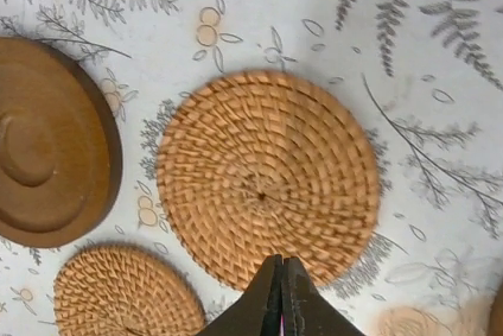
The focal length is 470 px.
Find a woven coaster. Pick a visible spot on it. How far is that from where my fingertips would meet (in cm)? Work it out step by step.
Where the fingertips would meet: pixel (283, 264), depth ~ 14.9 cm
Woven coaster: pixel (269, 171), depth ~ 20.9 cm
Forward = object depth - fingertip depth = 20.9 - 14.9 = 6.0 cm
Right of the fingertips ~ -0.6 cm
Down from the fingertips ~ -3.4 cm
Distance = sqrt(forward**2 + right**2 + down**2) = sqrt(6.0**2 + (-0.6)**2 + (-3.4)**2) = 6.9 cm
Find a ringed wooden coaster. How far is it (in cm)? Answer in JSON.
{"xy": [26, 132], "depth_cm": 23.8}
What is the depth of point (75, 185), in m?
0.236
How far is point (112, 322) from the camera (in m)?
0.262
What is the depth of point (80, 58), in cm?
22.4
